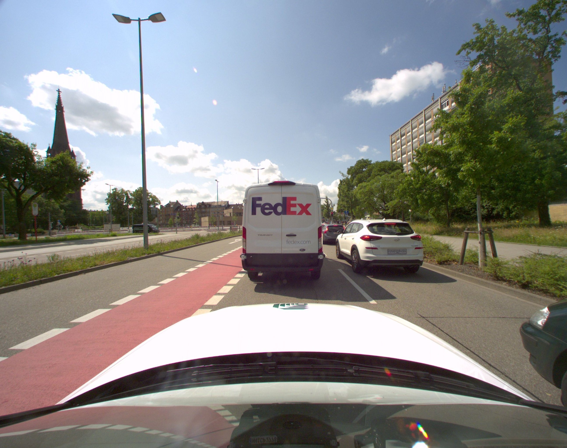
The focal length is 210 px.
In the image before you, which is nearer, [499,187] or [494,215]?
[499,187]

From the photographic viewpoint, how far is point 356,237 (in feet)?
21.3

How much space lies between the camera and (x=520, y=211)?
2251cm

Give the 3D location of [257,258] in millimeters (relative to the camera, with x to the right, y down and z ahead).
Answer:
(-708, 846, 5027)

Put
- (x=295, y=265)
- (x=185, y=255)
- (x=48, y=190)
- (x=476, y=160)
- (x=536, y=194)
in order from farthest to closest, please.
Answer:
1. (x=48, y=190)
2. (x=536, y=194)
3. (x=185, y=255)
4. (x=476, y=160)
5. (x=295, y=265)

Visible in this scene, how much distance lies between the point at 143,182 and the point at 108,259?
14.9 ft

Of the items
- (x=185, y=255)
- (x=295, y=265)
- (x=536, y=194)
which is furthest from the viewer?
(x=536, y=194)

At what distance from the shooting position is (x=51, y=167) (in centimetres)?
2229

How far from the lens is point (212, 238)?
18.2 m

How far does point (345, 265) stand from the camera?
768 centimetres

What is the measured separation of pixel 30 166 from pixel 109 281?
27844 mm

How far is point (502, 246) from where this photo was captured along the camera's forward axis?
9.77 metres

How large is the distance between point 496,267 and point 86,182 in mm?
35561

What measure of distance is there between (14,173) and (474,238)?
39363 mm

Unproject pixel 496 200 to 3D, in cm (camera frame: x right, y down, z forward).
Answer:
(1499, -161, 1521)

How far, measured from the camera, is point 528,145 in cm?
556

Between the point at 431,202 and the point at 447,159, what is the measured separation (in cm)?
1306

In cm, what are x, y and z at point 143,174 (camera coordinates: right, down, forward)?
(-758, -252, 1117)

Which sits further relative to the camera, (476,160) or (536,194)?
(536,194)

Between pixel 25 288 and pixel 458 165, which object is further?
pixel 458 165

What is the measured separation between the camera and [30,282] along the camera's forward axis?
535 cm

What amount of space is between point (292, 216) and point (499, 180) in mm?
16988

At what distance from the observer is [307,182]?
5063 millimetres
